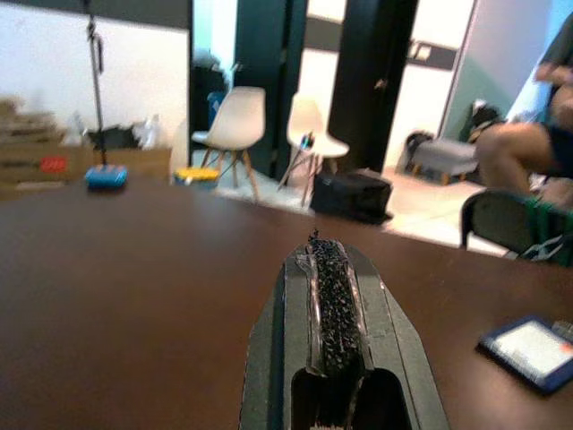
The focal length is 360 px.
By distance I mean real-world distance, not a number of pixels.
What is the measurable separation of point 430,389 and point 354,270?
1.16 inches

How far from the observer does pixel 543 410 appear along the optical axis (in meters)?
0.297

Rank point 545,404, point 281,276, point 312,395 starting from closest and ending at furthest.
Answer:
1. point 312,395
2. point 281,276
3. point 545,404

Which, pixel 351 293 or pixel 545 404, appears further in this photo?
pixel 545 404

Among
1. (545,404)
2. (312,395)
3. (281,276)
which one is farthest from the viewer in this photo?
(545,404)

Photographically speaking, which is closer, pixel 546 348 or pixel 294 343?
pixel 294 343

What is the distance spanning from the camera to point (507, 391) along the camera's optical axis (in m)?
0.312

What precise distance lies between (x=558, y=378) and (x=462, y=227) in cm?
67.3

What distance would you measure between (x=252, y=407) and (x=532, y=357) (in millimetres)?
380

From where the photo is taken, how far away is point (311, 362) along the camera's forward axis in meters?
0.066

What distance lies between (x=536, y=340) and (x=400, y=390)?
15.51 inches

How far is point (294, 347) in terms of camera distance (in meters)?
0.067

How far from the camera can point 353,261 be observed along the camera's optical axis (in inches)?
3.56

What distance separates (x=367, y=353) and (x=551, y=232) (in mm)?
863

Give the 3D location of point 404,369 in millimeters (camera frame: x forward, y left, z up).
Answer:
(66, -21, -29)

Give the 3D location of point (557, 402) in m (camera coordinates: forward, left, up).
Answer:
(0.306, -0.227, -0.161)

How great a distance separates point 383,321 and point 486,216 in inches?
36.59

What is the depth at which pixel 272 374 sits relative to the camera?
64mm

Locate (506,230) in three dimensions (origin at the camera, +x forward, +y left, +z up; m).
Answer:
(0.842, -0.509, -0.045)

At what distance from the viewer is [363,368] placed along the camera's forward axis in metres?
0.067

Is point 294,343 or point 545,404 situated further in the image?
point 545,404

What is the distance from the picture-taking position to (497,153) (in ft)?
3.674

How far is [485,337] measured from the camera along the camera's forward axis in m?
0.364
